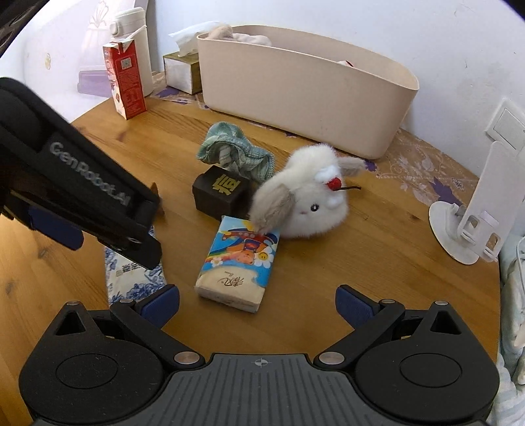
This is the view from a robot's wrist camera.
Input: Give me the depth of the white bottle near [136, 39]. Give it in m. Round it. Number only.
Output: 0.26
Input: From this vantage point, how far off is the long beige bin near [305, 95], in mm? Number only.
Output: 246
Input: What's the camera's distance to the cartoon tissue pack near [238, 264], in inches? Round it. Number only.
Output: 7
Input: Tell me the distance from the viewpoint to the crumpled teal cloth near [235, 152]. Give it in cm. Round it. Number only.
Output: 19
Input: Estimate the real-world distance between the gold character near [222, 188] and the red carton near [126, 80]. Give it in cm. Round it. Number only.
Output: 26
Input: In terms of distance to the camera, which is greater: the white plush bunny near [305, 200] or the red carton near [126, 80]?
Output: red carton
